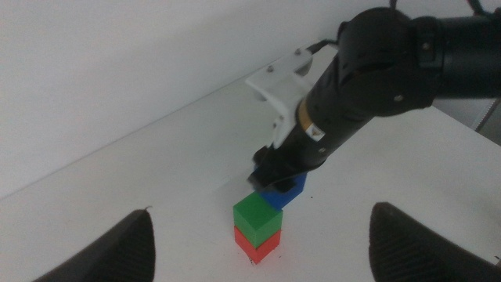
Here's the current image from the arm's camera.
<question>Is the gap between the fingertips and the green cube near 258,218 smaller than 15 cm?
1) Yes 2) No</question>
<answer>2)</answer>
